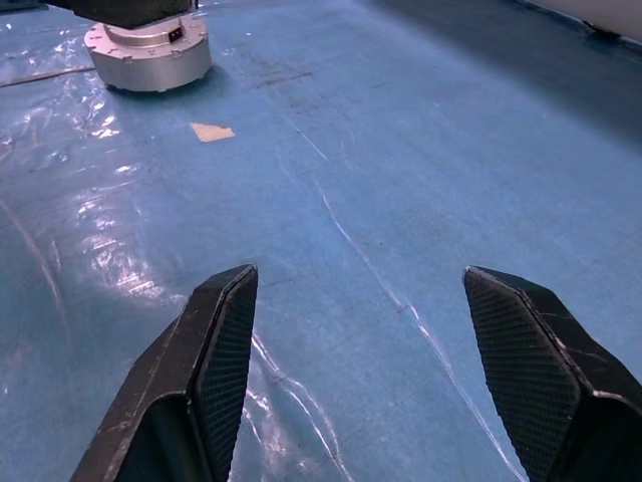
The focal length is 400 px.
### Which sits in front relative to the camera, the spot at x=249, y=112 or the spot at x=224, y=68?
The spot at x=249, y=112.

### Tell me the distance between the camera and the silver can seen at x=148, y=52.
298mm.

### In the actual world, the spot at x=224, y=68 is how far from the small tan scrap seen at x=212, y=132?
107mm.

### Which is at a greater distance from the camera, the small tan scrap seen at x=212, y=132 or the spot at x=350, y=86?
The spot at x=350, y=86.

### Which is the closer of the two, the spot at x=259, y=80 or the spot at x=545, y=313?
The spot at x=545, y=313.

